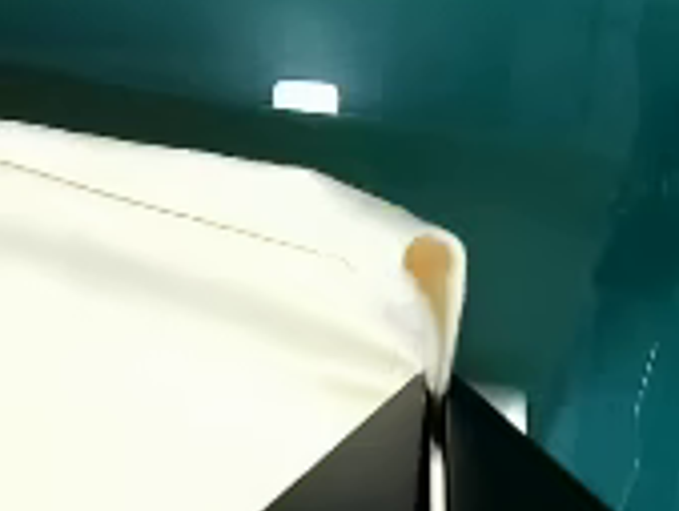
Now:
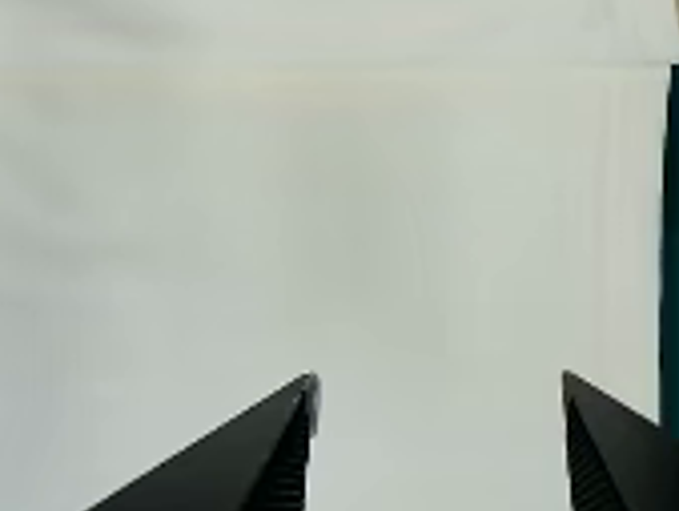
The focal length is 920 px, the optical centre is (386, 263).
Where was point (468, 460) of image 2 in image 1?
out of view
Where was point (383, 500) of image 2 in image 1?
out of view
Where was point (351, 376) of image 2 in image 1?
out of view
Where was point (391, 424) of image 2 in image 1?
out of view
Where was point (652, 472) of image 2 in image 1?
on the gripper
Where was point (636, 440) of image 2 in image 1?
on the gripper
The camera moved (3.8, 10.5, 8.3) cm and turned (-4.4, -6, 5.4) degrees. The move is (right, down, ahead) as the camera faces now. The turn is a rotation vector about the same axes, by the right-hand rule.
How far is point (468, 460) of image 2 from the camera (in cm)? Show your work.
Match in image 1: out of view, so can't triangulate
Depth ≈ 32.5 cm
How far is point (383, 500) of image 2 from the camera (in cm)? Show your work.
Match in image 1: out of view, so can't triangulate
Depth ≈ 34.1 cm
